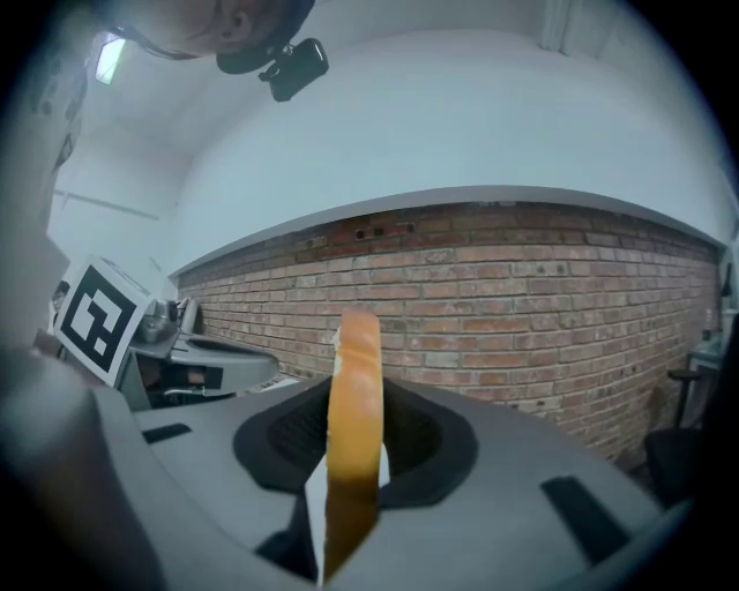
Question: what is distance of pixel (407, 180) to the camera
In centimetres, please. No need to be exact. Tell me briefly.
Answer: About 46 cm.

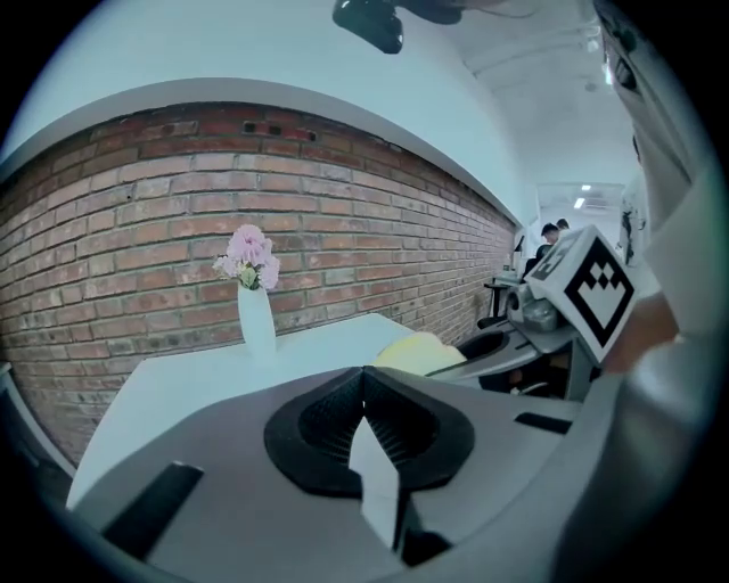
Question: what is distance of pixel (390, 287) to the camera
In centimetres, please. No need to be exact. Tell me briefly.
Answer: About 70 cm.

